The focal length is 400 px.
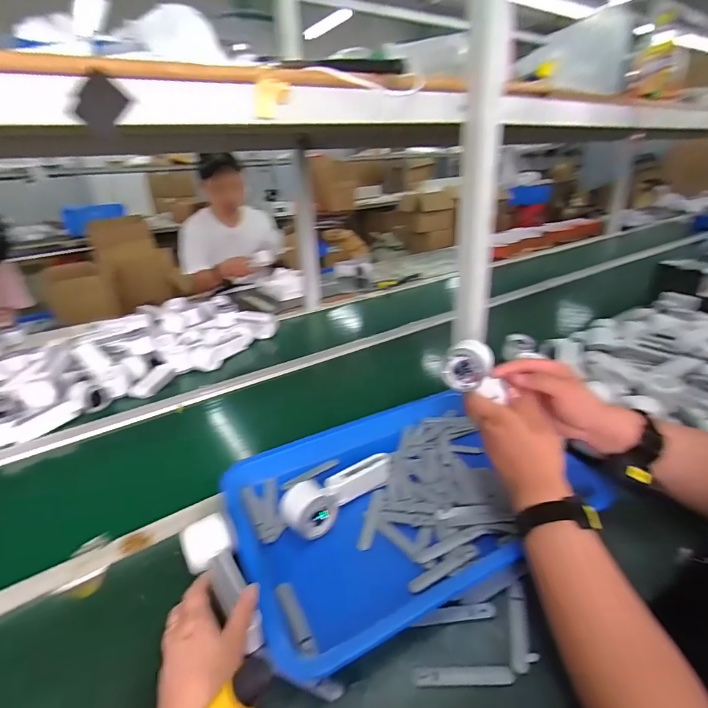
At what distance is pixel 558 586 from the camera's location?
1.283 ft

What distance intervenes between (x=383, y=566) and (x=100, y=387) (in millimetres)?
704

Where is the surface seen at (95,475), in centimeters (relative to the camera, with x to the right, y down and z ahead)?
(-47.3, 22.1, 73.7)

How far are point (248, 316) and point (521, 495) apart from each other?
2.850ft

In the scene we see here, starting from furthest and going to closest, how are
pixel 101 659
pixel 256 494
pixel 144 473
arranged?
pixel 144 473 → pixel 256 494 → pixel 101 659

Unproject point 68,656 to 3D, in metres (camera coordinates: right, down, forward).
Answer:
(-0.309, 0.328, 0.437)

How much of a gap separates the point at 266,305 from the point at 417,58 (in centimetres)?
91.3

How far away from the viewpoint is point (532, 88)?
737mm

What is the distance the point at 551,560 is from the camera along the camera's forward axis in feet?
1.32

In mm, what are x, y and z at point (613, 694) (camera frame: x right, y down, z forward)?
(216, 283, 335)

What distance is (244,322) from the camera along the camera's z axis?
1.13m

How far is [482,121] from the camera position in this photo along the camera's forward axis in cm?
62.0

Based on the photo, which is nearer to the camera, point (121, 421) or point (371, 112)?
point (371, 112)

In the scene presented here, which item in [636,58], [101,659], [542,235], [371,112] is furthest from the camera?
[542,235]

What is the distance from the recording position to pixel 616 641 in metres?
0.35

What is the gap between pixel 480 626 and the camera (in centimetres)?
43.1

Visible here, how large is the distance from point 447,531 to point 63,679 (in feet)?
1.49

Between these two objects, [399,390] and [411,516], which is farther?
[399,390]

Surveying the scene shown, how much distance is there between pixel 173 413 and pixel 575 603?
0.76 metres

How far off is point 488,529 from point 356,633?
8.03 inches

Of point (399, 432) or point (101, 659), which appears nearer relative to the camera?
point (101, 659)

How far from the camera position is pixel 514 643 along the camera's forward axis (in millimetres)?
412

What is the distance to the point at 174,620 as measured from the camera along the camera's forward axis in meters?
0.38
